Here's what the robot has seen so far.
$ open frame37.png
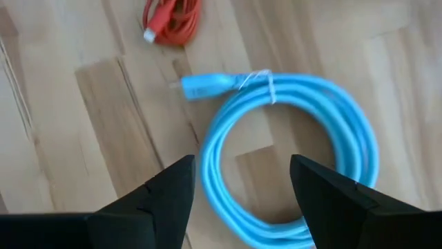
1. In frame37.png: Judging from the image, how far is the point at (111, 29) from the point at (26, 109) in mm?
93
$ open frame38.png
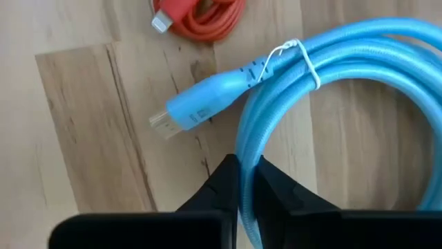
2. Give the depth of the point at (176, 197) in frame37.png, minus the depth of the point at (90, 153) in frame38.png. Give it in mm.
-43
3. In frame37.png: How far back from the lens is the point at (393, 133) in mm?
177
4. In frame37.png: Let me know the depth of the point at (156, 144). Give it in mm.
178
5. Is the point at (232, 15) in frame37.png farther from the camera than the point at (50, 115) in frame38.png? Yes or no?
yes
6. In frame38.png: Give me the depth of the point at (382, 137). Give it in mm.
118
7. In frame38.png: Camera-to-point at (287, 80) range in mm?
89
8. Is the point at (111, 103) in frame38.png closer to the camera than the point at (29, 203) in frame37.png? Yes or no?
yes
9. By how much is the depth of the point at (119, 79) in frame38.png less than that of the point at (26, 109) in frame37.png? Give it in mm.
63
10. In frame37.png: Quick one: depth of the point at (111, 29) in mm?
171
